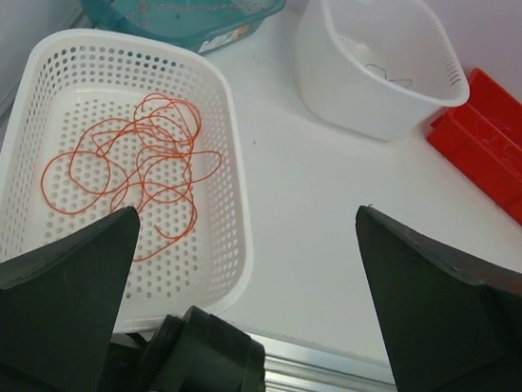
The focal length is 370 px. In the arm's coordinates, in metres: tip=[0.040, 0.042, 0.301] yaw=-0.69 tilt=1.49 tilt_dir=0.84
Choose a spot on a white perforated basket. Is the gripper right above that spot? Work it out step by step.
White perforated basket: pixel (87, 77)
Going straight down, the gripper lands at: (136, 343)
Gap right in the image ≈ -0.119 m
Gap up in the image ≈ 0.325 m
Image right, in the arm's axes = (cos(yaw), sin(yaw)) = (cos(-0.69), sin(-0.69)) = (0.771, -0.637)
Image up, in the arm's axes = (-sin(yaw), cos(yaw)) = (0.637, 0.771)
Move = gap right × image right + gap up × image up = -0.119 × (0.771, -0.637) + 0.325 × (0.637, 0.771) = (0.115, 0.326) m
New position = tip + move = (0.040, 0.042) + (0.115, 0.326) = (0.155, 0.368) m
Length of the move = √(0.115² + 0.326²) = 0.346 m
Lined up (within 0.02 m)? 0.346 ≥ 0.02, so no
